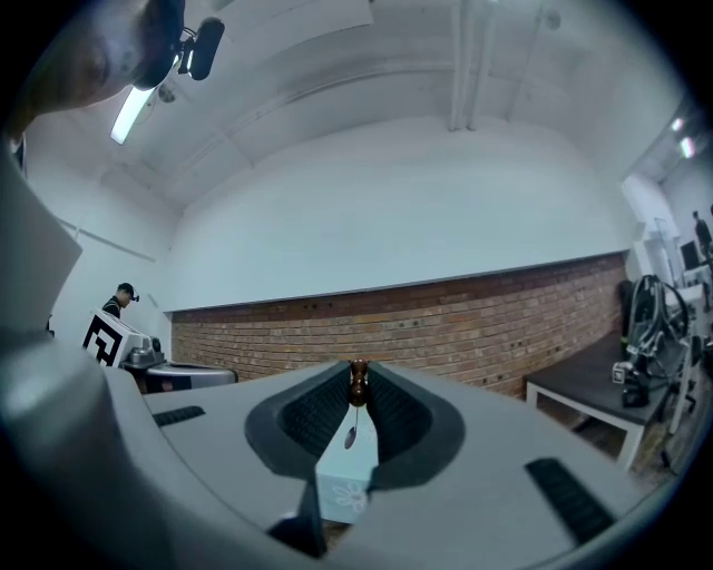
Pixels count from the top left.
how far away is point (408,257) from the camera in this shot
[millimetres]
Around 913 mm
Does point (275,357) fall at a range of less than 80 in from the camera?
Yes
